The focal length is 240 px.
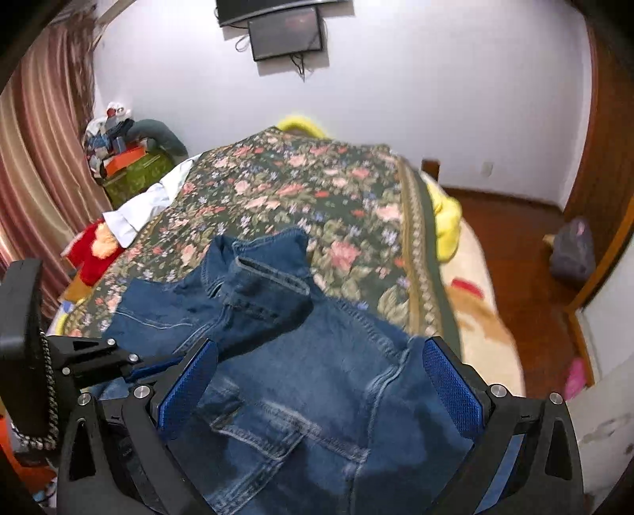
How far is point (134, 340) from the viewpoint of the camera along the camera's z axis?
321 mm

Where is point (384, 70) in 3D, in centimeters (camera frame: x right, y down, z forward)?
(36.2, -110.1, 100.0)

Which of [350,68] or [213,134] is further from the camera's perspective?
[213,134]

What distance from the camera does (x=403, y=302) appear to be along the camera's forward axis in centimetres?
27.6

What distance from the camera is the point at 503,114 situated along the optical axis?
3.198 ft

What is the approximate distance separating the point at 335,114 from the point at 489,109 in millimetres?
996

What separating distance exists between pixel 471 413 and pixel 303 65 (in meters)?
1.557

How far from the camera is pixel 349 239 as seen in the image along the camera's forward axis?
0.379m

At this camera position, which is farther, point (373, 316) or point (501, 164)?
point (501, 164)

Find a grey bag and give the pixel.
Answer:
[573,250]

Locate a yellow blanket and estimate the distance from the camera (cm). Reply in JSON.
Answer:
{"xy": [448, 222], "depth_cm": 41.5}

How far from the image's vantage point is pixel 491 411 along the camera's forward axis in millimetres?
56

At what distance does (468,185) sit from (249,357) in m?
1.763

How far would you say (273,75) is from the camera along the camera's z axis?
43.12 inches

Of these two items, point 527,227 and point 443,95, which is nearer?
point 443,95

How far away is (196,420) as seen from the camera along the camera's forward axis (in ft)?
0.643

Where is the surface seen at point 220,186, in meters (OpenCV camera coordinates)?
(-0.289, -0.234, 0.641)

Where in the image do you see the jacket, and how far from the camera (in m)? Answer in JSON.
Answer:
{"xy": [337, 416], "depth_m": 0.191}

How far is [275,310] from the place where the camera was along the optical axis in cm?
26.5

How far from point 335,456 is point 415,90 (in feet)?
5.154
